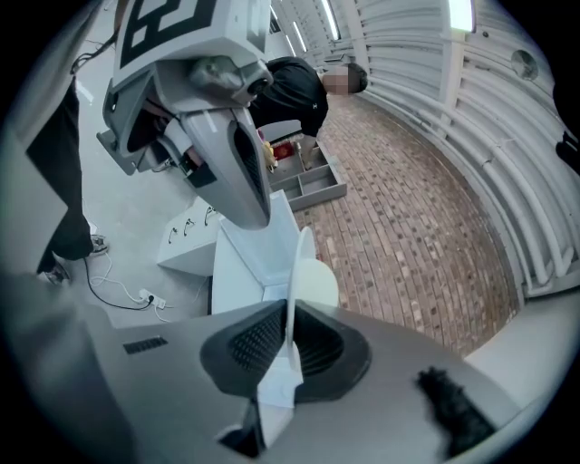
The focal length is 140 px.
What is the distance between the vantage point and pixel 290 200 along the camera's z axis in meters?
1.01

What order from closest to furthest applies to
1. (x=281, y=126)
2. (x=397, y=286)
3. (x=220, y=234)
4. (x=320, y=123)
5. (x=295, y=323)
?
(x=295, y=323) < (x=220, y=234) < (x=397, y=286) < (x=320, y=123) < (x=281, y=126)

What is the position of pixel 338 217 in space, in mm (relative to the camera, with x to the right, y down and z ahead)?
(344, -113, 967)

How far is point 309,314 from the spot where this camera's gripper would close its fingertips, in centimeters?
3.1

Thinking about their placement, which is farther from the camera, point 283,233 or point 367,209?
point 367,209

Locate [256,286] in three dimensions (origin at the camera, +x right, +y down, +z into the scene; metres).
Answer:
(-0.150, 0.230, 0.549)

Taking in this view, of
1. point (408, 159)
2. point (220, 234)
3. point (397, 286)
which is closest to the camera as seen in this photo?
point (220, 234)

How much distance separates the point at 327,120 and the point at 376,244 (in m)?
1.85

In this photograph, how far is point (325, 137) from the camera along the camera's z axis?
4.678 ft

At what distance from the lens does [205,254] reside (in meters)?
0.62

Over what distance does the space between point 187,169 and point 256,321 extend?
0.10 m

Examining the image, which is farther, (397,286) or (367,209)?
(367,209)

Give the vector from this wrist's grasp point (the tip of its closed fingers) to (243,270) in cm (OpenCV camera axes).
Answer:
(-18.0, 9.5, 40.1)

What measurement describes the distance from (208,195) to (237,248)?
1.448 ft

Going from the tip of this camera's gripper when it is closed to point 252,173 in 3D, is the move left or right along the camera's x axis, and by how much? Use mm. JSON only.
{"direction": "left", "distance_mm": 27}

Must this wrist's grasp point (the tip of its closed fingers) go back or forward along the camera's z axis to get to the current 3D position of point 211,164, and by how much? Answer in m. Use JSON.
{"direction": "back", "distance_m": 0.037}

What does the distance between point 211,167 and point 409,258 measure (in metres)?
1.01

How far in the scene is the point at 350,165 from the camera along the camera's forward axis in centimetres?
112.2

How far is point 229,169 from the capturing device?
0.256ft

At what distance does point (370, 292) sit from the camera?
705mm

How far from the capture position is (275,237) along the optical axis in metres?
0.46

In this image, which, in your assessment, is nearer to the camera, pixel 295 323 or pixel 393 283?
pixel 295 323

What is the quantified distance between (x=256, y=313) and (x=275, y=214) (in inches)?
13.89

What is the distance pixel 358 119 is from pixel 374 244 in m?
1.71

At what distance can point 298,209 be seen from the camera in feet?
3.63

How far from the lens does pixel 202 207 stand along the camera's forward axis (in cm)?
68.7

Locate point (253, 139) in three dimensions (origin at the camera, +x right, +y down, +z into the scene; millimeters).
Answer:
(-35, -85, 108)
